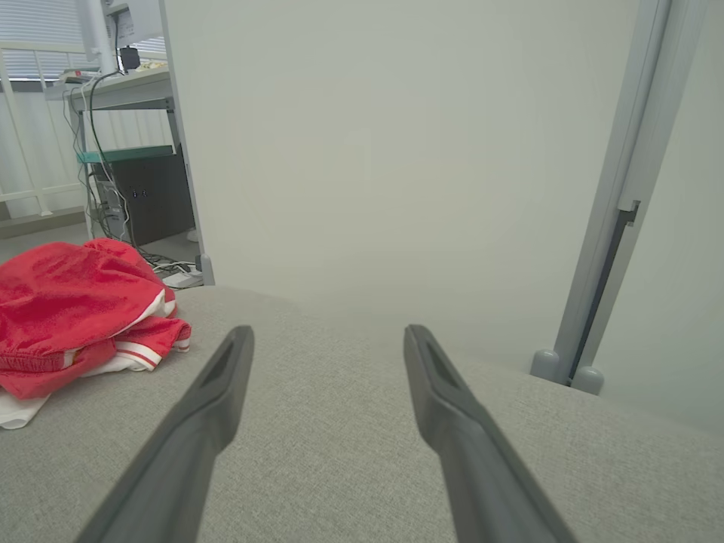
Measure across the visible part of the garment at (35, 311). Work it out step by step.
Physical size ≈ 13.4 cm
Edges: (14, 258), (65, 384)
Size in pixels = sqrt((65 - 14)^2 + (384 - 258)^2) = 136 px
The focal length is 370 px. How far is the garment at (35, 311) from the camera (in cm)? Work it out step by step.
Depth = focal length * physical size / size in pixels = 370 * 13.4 / 136 = 36.5 cm
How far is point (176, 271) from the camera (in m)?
1.69
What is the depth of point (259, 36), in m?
0.76
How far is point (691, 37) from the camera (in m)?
0.39
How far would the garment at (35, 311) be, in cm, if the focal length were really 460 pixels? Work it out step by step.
Depth = focal length * physical size / size in pixels = 460 * 13.4 / 136 = 45.3 cm
